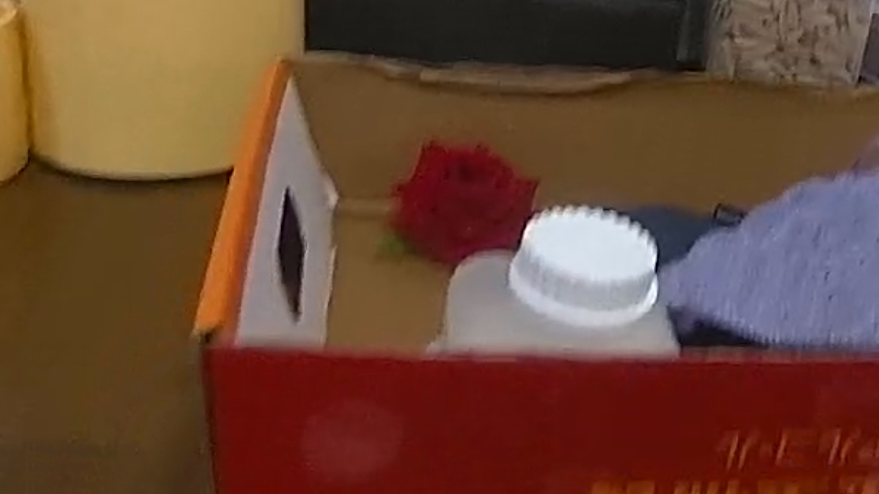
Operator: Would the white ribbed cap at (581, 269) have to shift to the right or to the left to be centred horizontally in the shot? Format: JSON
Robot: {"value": "left"}
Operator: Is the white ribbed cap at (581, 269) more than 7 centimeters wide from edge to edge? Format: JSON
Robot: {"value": false}
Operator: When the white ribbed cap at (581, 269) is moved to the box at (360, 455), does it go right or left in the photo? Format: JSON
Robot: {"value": "left"}
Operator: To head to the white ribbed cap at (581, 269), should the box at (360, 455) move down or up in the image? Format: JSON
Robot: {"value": "up"}
